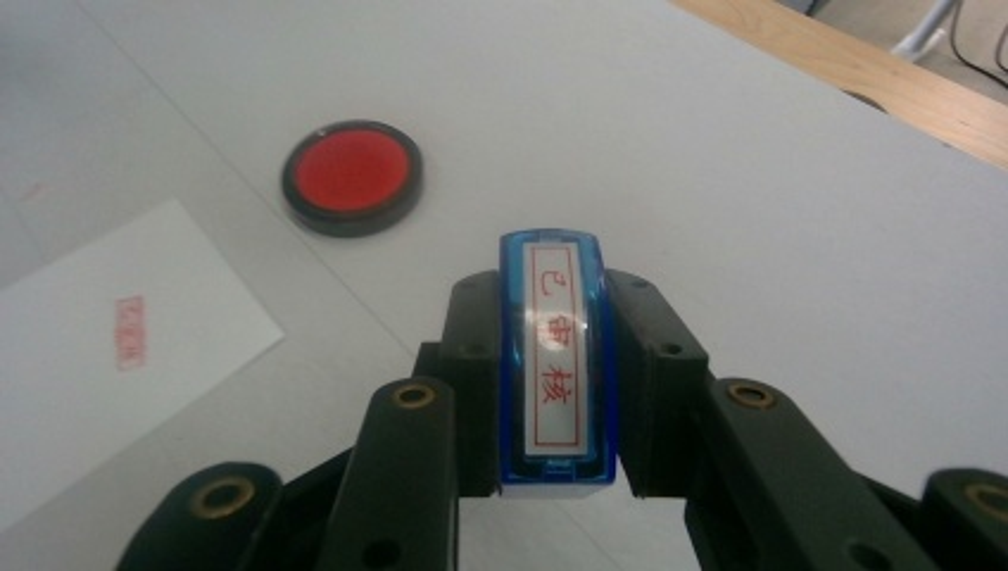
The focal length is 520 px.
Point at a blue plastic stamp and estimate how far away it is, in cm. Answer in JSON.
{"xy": [557, 377], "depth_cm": 9.0}
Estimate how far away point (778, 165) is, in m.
0.277
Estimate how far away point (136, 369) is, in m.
0.209
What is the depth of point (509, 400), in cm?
8.9
